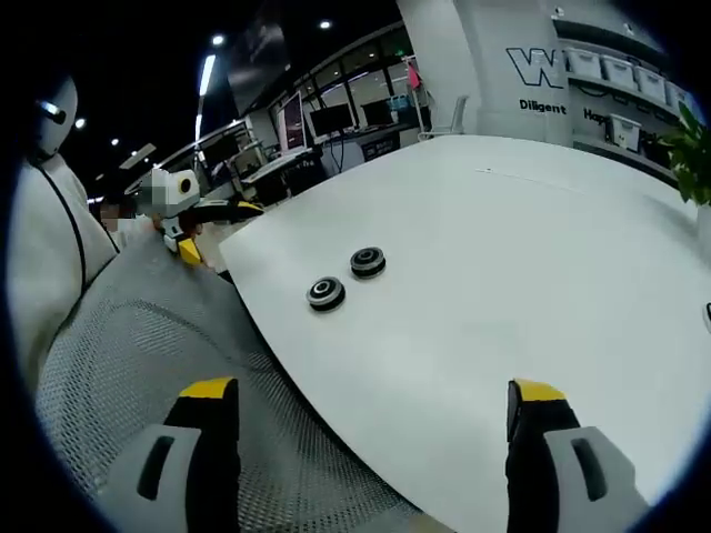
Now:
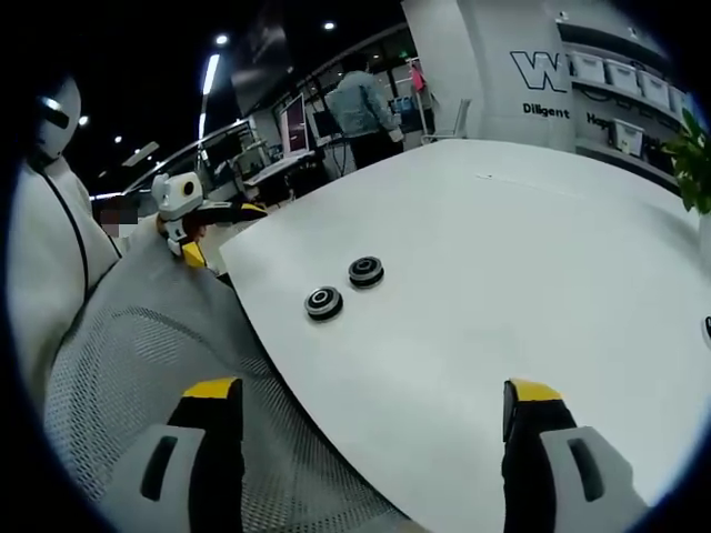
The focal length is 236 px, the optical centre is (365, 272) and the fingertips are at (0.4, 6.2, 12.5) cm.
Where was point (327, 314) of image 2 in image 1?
[329, 304]
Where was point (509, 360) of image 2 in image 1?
[509, 354]
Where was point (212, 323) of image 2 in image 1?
[212, 318]
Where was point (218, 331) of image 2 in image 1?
[218, 325]
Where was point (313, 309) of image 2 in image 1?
[315, 299]
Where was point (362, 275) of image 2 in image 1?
[364, 265]
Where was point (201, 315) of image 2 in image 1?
[201, 310]
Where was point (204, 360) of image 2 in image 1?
[205, 353]
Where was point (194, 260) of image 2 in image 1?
[191, 256]
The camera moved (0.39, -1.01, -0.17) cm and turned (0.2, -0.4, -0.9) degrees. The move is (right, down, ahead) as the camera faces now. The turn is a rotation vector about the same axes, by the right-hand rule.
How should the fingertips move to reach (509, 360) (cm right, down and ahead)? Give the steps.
Match in image 1: (509, 354)
Lens distortion: too large to triangulate
Depth by eye ≈ 16.2 cm
Right of the camera ≈ 12.1 cm
Down from the camera ≈ 7.4 cm
From the fingertips = (right, down, depth) - fingertips = (12.1, 7.4, 16.2) - (0.4, 6.2, 12.5) = (11.7, 1.2, 3.7) cm
Would the fingertips close on that exact spot? no
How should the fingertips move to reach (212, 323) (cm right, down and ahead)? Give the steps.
Match in image 1: (212, 318)
Lens distortion: too large to triangulate
Depth by eye ≈ 25.0 cm
Right of the camera ≈ -19.5 cm
Down from the camera ≈ 6.5 cm
From the fingertips = (right, down, depth) - fingertips = (-19.5, 6.5, 25.0) - (0.4, 6.2, 12.5) = (-19.9, 0.3, 12.5) cm
Would the fingertips close on that exact spot? no
